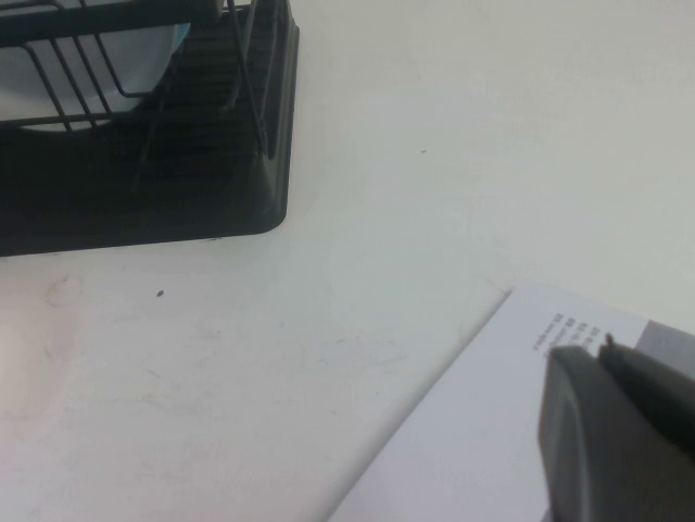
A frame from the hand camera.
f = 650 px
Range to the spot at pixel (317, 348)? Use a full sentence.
From where the picture was taken, the spot at pixel (317, 348) is about 0.293 m away.
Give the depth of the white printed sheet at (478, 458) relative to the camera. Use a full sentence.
The white printed sheet at (478, 458) has a depth from the camera of 0.239 m.
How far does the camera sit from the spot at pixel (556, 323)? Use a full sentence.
In this image, the depth of the spot at pixel (556, 323) is roughly 0.283 m.
